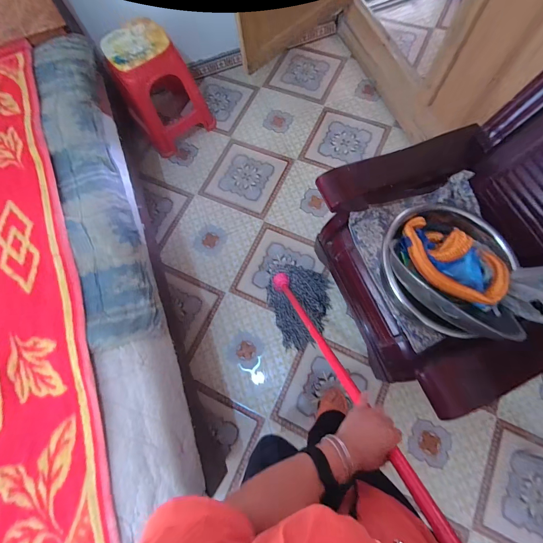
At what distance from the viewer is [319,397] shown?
1171 millimetres

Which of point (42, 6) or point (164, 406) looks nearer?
point (164, 406)

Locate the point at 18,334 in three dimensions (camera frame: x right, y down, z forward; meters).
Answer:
(-0.719, 0.180, 0.785)

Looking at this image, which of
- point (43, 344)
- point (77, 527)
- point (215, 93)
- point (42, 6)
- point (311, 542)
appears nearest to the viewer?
point (311, 542)

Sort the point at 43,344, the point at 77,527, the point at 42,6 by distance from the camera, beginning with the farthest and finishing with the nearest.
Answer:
the point at 42,6, the point at 43,344, the point at 77,527

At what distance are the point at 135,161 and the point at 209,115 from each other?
0.497m

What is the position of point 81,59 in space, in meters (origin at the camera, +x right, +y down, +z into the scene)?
(-0.831, -0.928, 1.209)

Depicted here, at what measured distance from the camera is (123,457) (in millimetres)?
696

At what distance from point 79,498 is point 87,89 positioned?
4.685 feet

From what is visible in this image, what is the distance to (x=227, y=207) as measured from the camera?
1463mm

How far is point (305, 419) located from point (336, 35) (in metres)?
2.193

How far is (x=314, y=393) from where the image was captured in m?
1.181

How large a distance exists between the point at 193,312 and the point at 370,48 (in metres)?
1.704

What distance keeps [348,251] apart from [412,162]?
39.7 centimetres

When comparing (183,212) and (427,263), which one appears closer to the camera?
(427,263)

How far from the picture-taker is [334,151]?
5.049 ft

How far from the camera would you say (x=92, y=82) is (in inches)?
46.83

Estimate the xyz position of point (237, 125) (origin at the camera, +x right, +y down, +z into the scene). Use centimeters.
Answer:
(-20.4, -86.7, 164.0)

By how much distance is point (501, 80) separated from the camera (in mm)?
1022

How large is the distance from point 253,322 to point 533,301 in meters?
0.965

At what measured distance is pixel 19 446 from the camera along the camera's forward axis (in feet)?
2.326

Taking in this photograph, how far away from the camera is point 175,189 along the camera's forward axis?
151.4 cm
